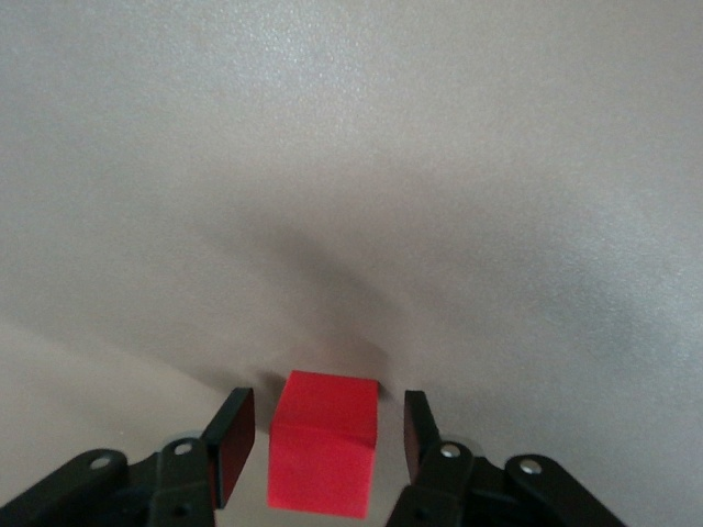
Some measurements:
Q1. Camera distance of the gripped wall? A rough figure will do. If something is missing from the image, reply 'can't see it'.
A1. can't see it

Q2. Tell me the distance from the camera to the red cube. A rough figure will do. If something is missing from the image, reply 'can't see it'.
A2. about 13cm

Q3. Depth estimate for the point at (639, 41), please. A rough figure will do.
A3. about 12cm

